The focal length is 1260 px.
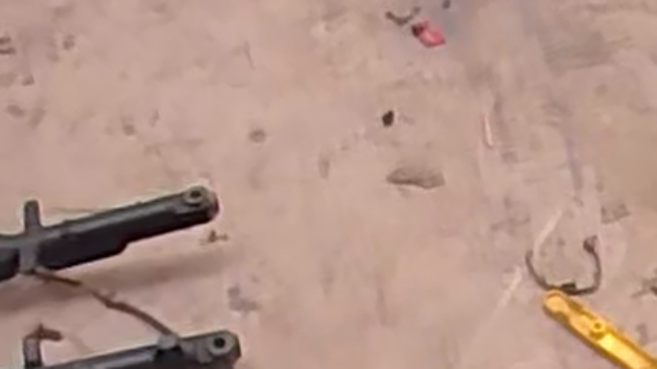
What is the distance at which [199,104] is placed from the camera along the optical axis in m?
1.346

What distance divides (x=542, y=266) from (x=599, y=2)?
410 millimetres

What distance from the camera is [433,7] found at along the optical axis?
141.8 centimetres

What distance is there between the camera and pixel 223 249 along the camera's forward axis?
119.6cm

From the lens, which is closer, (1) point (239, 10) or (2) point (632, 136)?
(2) point (632, 136)

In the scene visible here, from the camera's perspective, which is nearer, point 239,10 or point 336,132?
point 336,132

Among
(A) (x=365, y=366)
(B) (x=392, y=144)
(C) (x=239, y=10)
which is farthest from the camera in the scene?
(C) (x=239, y=10)

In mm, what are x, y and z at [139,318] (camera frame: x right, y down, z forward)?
(-167, 119, 1162)

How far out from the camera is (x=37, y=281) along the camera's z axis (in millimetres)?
1175

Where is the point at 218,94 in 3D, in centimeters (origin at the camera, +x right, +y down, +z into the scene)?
(-11.5, -9.6, 135.8)

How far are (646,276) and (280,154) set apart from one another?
388 mm

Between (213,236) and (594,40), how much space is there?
50.9 cm

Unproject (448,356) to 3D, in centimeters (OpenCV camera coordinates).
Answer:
(10.8, 15.5, 113.1)

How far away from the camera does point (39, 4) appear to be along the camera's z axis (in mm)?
1468

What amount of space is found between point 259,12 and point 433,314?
1.534 feet

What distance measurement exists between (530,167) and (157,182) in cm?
37.5

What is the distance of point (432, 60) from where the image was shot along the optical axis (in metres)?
1.390

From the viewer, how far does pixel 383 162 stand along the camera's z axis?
1.276 meters

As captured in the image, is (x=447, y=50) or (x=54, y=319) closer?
(x=54, y=319)

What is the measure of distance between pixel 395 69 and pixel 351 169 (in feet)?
0.562

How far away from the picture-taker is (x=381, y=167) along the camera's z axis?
1.272 metres

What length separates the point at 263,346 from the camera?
1.142 meters

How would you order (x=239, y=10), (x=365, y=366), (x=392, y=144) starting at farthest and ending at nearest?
(x=239, y=10)
(x=392, y=144)
(x=365, y=366)
